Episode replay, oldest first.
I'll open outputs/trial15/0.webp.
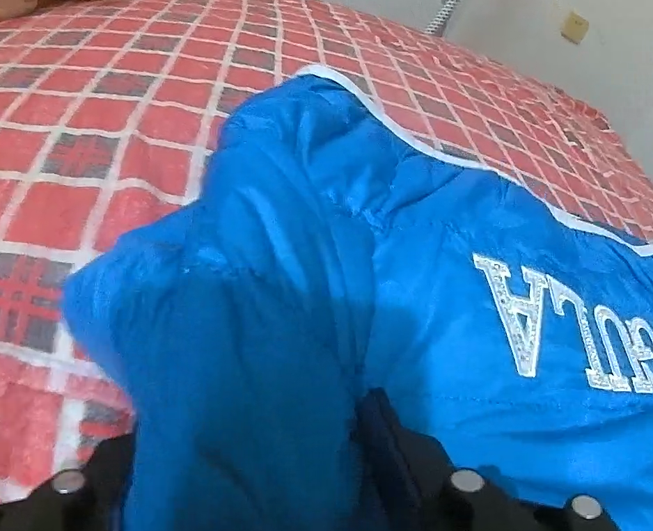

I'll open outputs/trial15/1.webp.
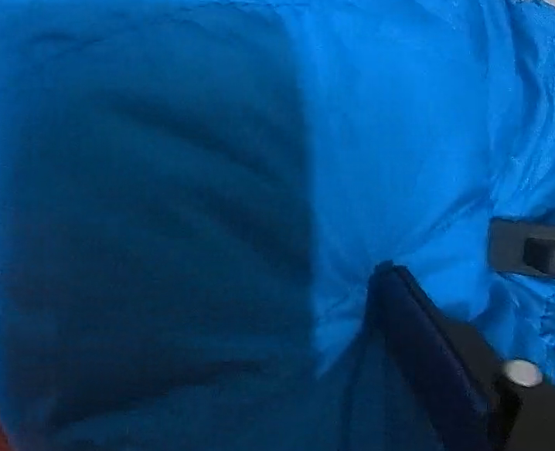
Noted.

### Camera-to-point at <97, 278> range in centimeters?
8.3

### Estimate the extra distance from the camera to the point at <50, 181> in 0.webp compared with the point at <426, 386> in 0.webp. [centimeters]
5.8

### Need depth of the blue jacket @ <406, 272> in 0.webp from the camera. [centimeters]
14.4

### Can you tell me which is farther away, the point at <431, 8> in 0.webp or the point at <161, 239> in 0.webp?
point at <431, 8> in 0.webp

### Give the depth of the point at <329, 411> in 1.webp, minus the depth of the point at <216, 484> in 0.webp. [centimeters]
2.9

